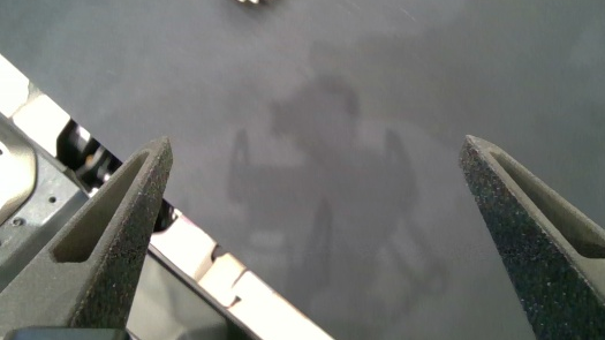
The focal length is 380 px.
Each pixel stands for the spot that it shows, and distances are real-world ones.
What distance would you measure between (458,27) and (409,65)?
0.04 meters

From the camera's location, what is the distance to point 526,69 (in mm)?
246

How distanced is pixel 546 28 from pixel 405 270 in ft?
0.61

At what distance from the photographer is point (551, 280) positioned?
0.275 feet

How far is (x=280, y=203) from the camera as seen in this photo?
277mm

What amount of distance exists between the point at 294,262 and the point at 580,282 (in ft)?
0.74

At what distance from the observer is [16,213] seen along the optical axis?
33.7 cm

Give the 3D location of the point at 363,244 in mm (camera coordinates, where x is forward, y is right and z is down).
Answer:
(281, 45, 55)

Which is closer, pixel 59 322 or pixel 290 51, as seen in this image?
pixel 59 322

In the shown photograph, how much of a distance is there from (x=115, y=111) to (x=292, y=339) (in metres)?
0.23

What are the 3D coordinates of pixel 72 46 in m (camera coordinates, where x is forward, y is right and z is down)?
(0.259, -0.167, -0.089)

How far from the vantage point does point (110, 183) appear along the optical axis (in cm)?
9.5

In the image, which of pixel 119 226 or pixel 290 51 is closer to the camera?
pixel 119 226

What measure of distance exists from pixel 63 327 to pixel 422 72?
9.51 inches

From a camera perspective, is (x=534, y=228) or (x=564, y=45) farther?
(x=564, y=45)

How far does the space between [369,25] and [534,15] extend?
0.10m

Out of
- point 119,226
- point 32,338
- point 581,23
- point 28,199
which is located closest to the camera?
point 32,338

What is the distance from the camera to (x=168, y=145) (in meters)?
0.12

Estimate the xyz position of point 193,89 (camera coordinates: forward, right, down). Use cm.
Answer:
(26.2, -7.8, -5.7)

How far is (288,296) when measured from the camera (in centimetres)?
29.5

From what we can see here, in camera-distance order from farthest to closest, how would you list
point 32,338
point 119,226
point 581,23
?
point 581,23 > point 119,226 > point 32,338

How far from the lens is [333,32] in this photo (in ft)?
0.81

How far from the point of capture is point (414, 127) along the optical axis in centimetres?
25.9
